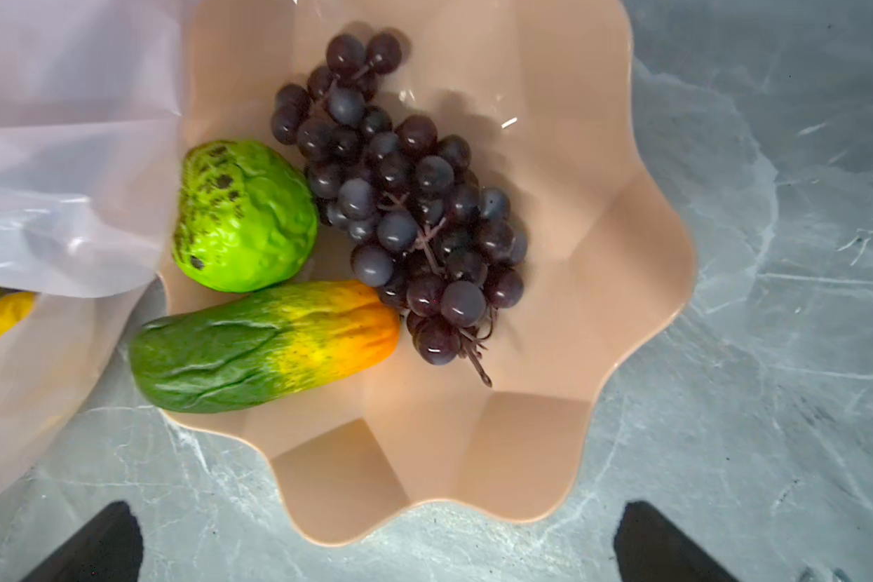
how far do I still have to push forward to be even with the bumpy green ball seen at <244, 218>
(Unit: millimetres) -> about 125 mm
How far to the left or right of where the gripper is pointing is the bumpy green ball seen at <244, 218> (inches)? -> 2.2 in to the left
